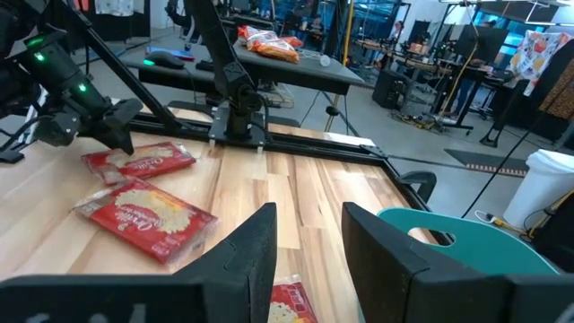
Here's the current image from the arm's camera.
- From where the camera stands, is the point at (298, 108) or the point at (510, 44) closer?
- The point at (298, 108)
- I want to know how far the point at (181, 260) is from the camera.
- 36.1 cm
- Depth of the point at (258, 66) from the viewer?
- 92.6 cm
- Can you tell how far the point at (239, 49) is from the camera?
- 96.3 cm
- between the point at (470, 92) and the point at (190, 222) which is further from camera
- The point at (470, 92)
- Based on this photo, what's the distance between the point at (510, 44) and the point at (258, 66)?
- 523.7 cm
